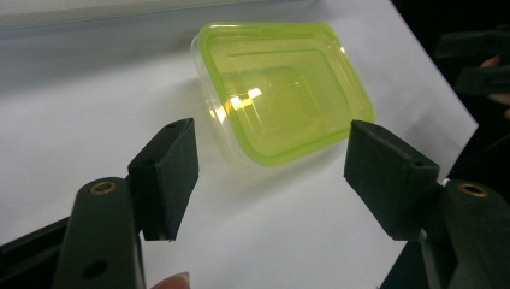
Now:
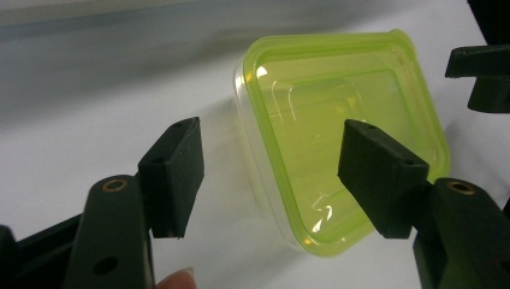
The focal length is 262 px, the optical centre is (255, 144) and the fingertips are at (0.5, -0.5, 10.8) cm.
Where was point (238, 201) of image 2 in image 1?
[207, 151]
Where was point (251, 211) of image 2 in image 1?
[219, 158]
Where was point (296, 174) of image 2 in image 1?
[251, 130]
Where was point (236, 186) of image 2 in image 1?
[204, 140]
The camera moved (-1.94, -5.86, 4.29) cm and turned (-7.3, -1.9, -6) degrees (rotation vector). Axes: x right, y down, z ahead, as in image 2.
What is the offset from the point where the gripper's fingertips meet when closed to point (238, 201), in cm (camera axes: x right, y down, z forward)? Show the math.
Match in image 1: (207, 151)
Lens distortion: small
Corrected for the turn = (207, 151) rotated by (7.3, 1.9, 6) degrees = (217, 113)
Disparity in y = 113 − 201 = -88 px
Pixels from centre = 113 − 144 = -31 px
Depth = (focal length × move down − pixels from centre × move ahead) / disparity = (262 × (-5.86) − (-31) × 4.29) / (-88) = (-1535.32 − (-132.99)) / (-88) = -1402.33 / (-88) = 15.9 cm
Right of the camera = (x − centre x) × depth / focal length = (238 − 255) × 15.9 / 262 = -1.0 cm
Down from the camera = (y − centre y) × depth / focal length = (201 − 144) × 15.9 / 262 = 3.5 cm
From the fingertips = (right, down, depth) − fingertips = (-1.0, 3.5, 15.9) − (0.5, -0.5, 10.8) = (-1.5, 4.0, 5.1) cm
Between the fingers? no
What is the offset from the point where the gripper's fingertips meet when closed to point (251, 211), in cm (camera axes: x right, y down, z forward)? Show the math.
Match in image 1: (219, 158)
Lens distortion: small
Corrected for the turn = (219, 158) rotated by (7.3, 1.9, 6) degrees = (228, 121)
Disparity in y = 121 − 211 = -90 px
Pixels from centre = 121 − 144 = -23 px
Depth = (focal length × move down − pixels from centre × move ahead) / disparity = (262 × (-5.86) − (-23) × 4.29) / (-90) = (-1535.32 − (-98.67)) / (-90) = -1436.65 / (-90) = 16.0 cm
Right of the camera = (x − centre x) × depth / focal length = (251 − 255) × 16.0 / 262 = -0.2 cm
Down from the camera = (y − centre y) × depth / focal length = (211 − 144) × 16.0 / 262 = 4.1 cm
From the fingertips = (right, down, depth) − fingertips = (-0.2, 4.1, 16.0) − (0.5, -0.5, 10.8) = (-0.7, 4.6, 5.2) cm
Between the fingers? no
